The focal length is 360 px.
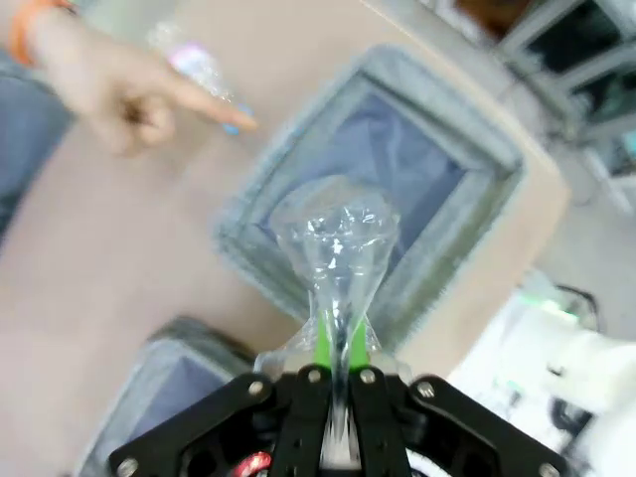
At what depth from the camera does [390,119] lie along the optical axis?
41.1 cm

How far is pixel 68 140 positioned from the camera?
14.81 inches

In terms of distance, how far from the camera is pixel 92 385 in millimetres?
383

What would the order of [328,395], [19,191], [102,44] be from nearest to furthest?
[328,395]
[102,44]
[19,191]

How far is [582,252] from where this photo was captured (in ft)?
4.65

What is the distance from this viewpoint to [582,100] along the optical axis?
1248mm

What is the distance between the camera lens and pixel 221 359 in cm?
34.5

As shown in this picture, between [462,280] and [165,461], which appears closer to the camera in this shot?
[165,461]

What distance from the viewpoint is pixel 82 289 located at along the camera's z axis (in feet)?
1.25

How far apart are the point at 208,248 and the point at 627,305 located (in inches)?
84.29

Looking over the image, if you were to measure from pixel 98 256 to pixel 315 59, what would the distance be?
36.3cm

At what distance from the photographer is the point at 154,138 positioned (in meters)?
0.26

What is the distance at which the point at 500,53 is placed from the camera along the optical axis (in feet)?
4.33

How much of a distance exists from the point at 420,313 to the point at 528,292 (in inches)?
14.65

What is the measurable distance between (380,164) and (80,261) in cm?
38.9

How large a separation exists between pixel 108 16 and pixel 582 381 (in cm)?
84.0

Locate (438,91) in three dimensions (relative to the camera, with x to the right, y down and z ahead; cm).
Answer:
(12.5, -16.4, 35.4)

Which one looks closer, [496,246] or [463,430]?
[463,430]

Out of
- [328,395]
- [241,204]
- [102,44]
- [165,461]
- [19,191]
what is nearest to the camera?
[165,461]

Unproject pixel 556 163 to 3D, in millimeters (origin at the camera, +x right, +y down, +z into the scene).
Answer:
(1082, -373, 1410)

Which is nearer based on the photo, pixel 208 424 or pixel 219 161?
pixel 208 424

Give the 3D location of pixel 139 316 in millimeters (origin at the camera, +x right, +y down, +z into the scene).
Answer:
(-222, 88, 391)

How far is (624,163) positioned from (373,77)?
6.495ft
